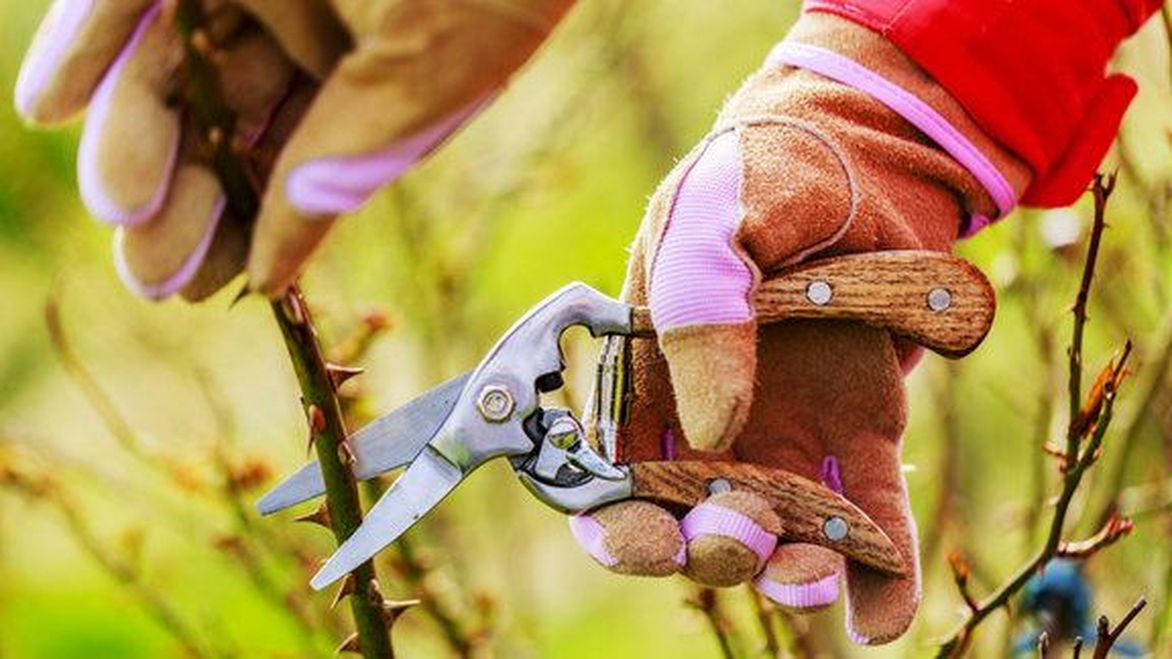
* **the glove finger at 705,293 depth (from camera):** 22.5 inches
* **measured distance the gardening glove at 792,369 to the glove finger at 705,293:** 2.4 inches
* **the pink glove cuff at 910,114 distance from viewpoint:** 24.7 inches
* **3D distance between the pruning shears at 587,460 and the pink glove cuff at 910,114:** 5.1 inches
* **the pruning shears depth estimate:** 23.9 inches
